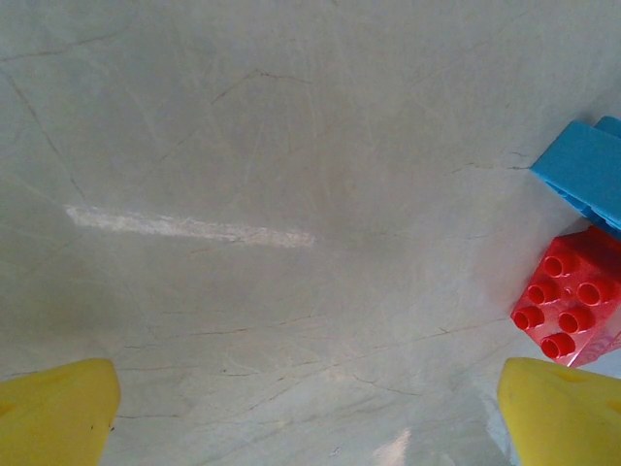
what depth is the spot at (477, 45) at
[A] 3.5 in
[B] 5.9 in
A

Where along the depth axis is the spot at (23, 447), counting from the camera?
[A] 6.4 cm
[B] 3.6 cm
A

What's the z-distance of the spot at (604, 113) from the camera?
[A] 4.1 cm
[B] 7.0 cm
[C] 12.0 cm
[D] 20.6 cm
C

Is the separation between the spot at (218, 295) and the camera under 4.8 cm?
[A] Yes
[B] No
B

